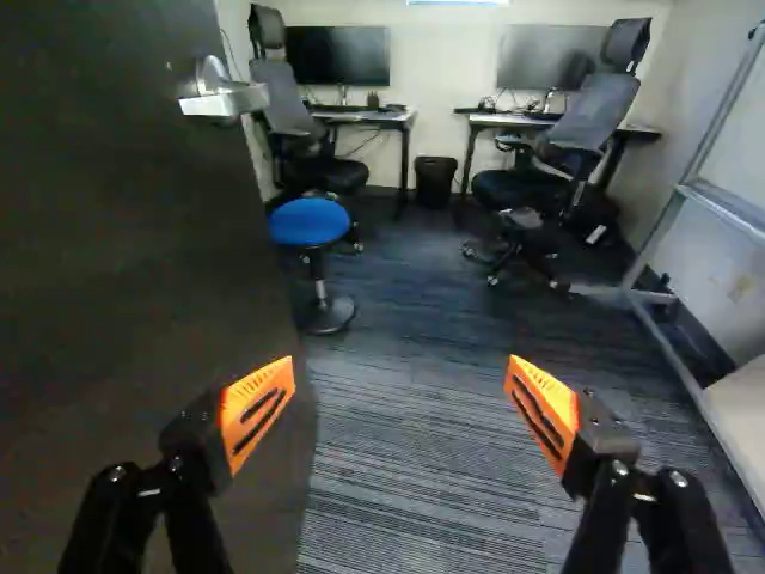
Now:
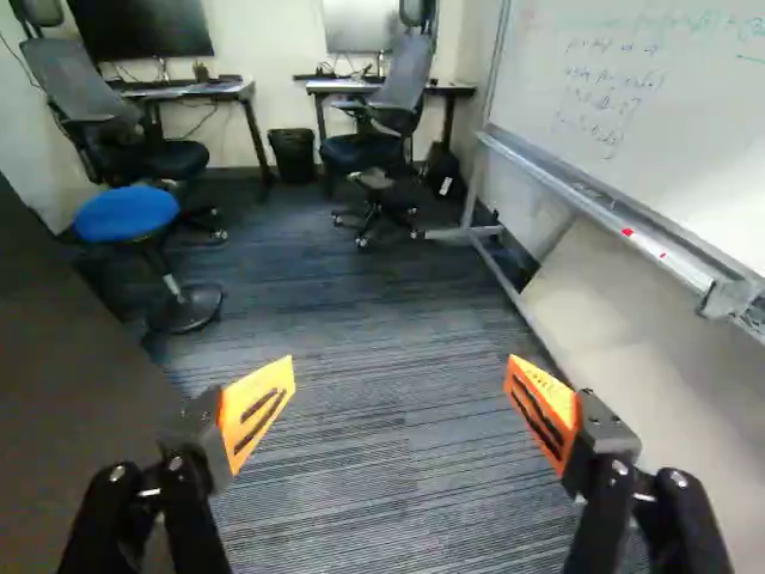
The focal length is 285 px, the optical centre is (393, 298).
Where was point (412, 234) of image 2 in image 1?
[552, 284]
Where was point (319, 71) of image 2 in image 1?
[481, 105]
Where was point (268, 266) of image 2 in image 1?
[396, 286]
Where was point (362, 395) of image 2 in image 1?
[486, 462]
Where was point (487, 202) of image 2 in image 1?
[651, 262]
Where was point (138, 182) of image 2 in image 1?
[308, 191]
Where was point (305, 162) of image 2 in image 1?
[444, 189]
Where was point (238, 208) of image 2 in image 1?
[374, 224]
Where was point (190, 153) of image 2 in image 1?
[355, 172]
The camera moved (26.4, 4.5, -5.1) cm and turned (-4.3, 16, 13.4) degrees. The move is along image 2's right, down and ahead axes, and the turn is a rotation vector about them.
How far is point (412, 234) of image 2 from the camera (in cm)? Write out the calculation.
In image 1: (552, 284)
Lens distortion: small
Without the rotation = (552, 284) rotated by (4.3, -16, -13.4) degrees = (452, 241)
Shift in x = 452 - 412 = 40 px
Pixels from centre = 452 - 393 = 59 px
Depth = (focal length * move right - pixels from centre * move ahead) / shift = (285 * 26.4 - 59 * (-5.1)) / 40 = (7524 - (-300.9)) / 40 = 7824.9 / 40 = 195.6 cm
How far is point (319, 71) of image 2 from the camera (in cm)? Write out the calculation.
In image 1: (481, 105)
Lens distortion: small
Without the rotation = (481, 105) rotated by (4.3, -16, -13.4) degrees = (352, 71)
Shift in x = 352 - 319 = 33 px
Pixels from centre = 352 - 393 = -41 px
Depth = (focal length * move right - pixels from centre * move ahead) / shift = (285 * 26.4 - (-41) * (-5.1)) / 33 = (7524 - 209.1) / 33 = 7314.9 / 33 = 221.7 cm
